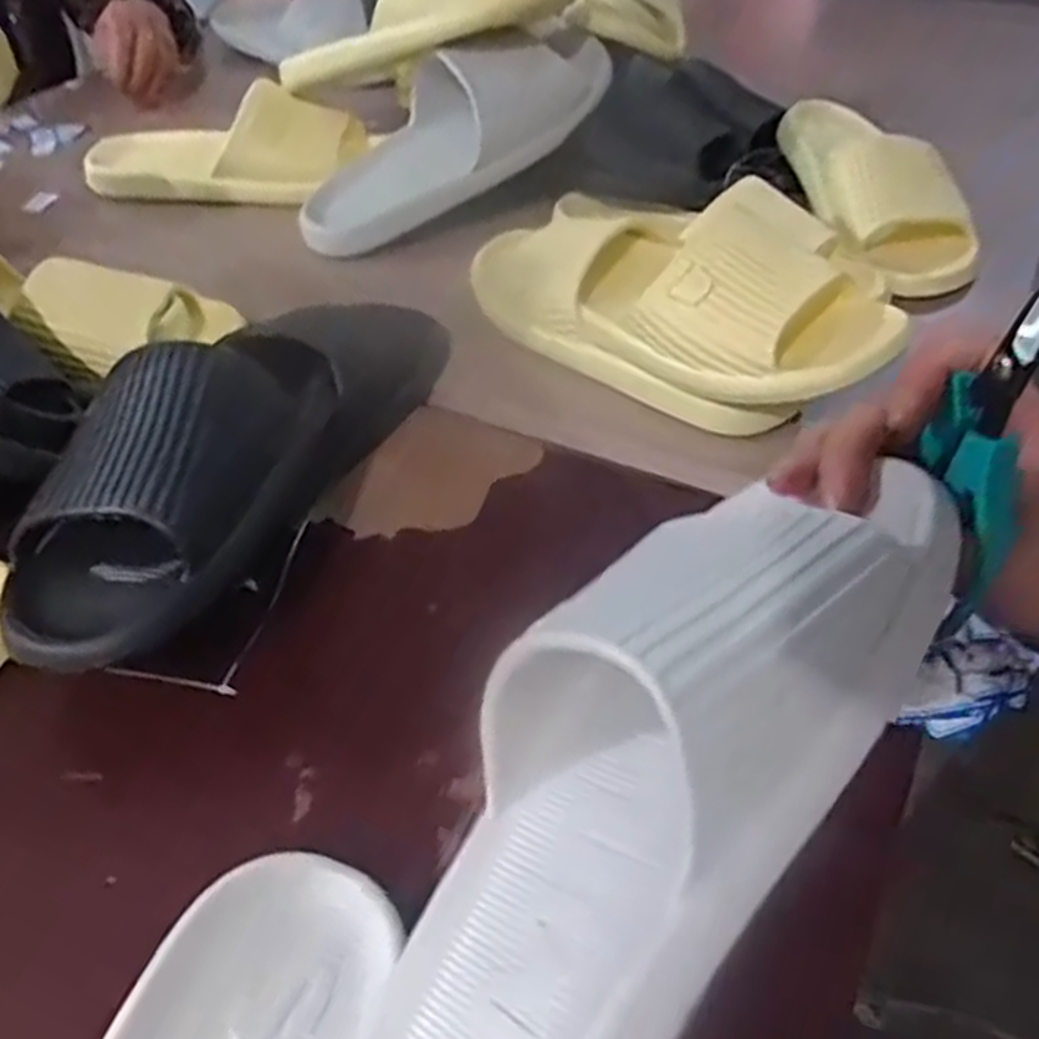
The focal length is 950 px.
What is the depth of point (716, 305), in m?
0.531
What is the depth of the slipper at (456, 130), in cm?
70.9
